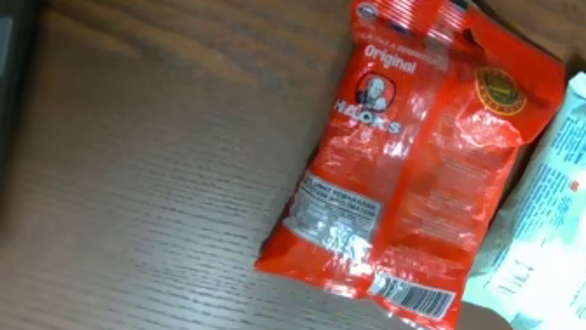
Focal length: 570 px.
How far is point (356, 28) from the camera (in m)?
0.259
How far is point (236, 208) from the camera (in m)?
0.299
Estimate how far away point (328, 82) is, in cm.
28.8
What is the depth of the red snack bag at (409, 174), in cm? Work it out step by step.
Real span ≈ 14.9 cm
Endpoints: (363, 295), (474, 7)
Span in pixels = √((474 - 363)² + (295 - 7)²) = 309 px
Distance = focal length × real span / span in pixels = 570 × 14.9 / 309 = 27.5 cm
